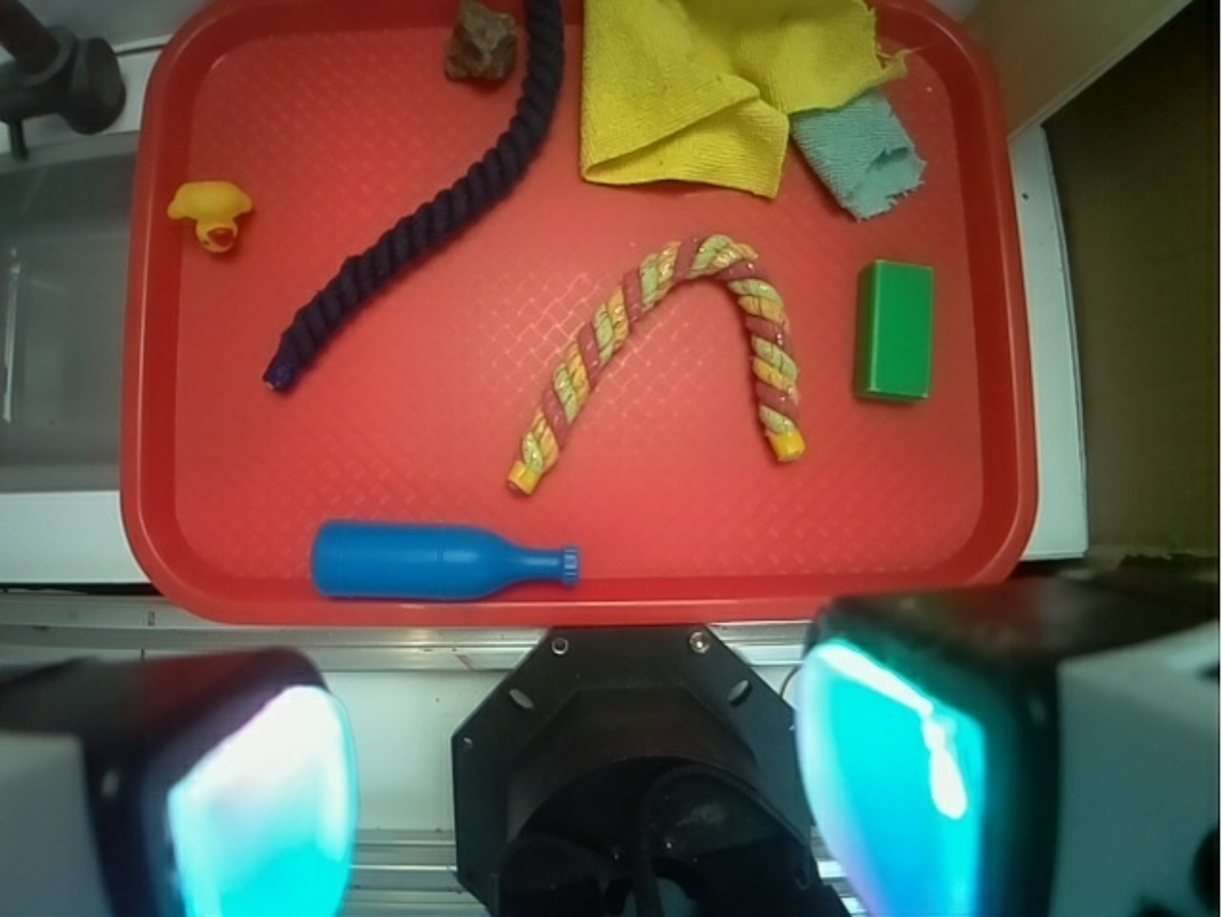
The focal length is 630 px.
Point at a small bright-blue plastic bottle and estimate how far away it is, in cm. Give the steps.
Pixel: (440, 564)
Opposite edges: (312, 558), (579, 568)
Size in the image = √((579 − 312)² + (568 − 558)²) = 267 px
True size ≈ 10.6 cm
Depth = focal length × true size ÷ size in the image = 630 × 10.6 ÷ 267 = 25.0 cm
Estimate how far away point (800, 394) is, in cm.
27.9
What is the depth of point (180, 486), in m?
0.27
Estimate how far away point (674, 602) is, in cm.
25.5
